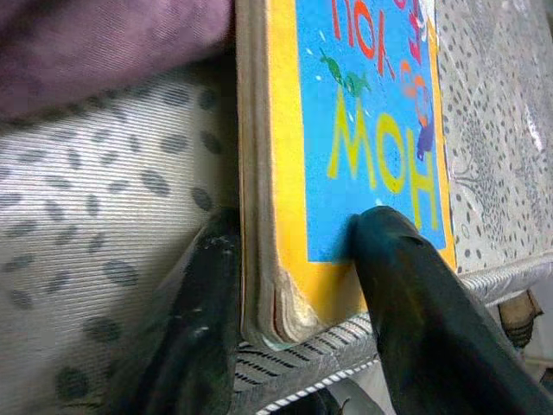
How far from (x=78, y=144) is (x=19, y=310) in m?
0.04

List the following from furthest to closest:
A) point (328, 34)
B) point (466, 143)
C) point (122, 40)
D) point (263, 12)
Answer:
point (466, 143) > point (328, 34) > point (263, 12) > point (122, 40)

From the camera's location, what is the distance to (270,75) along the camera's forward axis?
0.287ft

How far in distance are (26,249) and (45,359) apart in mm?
22

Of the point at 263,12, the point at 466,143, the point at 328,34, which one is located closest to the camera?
the point at 263,12

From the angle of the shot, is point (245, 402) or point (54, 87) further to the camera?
point (245, 402)

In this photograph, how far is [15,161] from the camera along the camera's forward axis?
0.07m

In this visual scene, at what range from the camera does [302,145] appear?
0.09 meters

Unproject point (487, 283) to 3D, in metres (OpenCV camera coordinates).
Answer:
(0.119, 0.043, 0.202)

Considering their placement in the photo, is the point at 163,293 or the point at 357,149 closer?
the point at 163,293

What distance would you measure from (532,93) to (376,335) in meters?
0.40

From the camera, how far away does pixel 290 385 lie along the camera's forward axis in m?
0.10

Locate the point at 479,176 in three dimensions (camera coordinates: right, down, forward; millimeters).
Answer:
(128, -20, 225)

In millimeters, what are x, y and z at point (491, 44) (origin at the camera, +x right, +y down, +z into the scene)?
(182, -140, 303)

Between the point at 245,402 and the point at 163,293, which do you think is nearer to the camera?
the point at 163,293

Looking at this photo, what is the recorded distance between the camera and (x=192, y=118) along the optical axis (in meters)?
0.10

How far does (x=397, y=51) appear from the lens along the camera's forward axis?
0.499 feet

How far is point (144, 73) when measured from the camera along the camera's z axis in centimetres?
7.9

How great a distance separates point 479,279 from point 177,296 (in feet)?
0.61

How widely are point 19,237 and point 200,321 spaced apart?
4.2 centimetres

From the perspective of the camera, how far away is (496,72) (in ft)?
0.98

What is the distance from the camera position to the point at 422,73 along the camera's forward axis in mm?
177

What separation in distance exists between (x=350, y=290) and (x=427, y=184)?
0.271 feet
